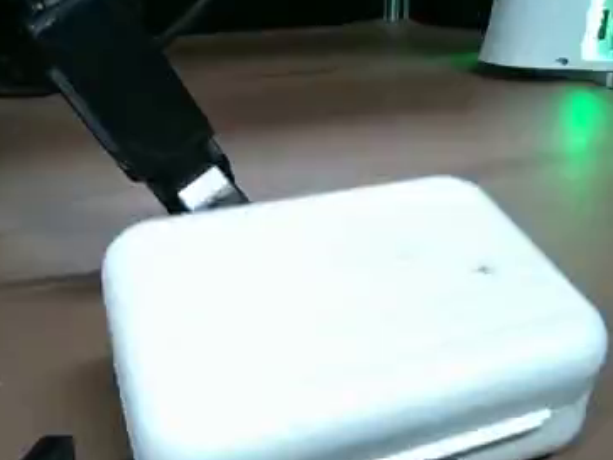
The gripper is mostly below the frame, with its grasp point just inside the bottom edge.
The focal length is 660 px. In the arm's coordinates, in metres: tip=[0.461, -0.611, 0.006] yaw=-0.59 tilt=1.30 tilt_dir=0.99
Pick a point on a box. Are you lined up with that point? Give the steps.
Box: at (348, 339)
Where the gripper would land if lowered straight down: (257, 450)
Error right in the image ≈ 0.022 m
Error up in the image ≈ -0.004 m
Image right, in the arm's axes = (cos(yaw), sin(yaw)) = (cos(-0.59), sin(-0.59)) = (0.831, -0.556)
Image up, in the arm's axes = (-sin(yaw), cos(yaw)) = (0.556, 0.831)
Move = error right × image right + error up × image up = 0.022 × (0.831, -0.556) + (-0.004) × (0.556, 0.831) = (0.016, -0.016) m
Target = tip + move = (0.461, -0.611) + (0.016, -0.016) = (0.477, -0.627) m
Distance to move = √(0.016² + (-0.016)²) = 0.023 m
Lined up (within 0.02 m)? 0.023 ≥ 0.02, so no
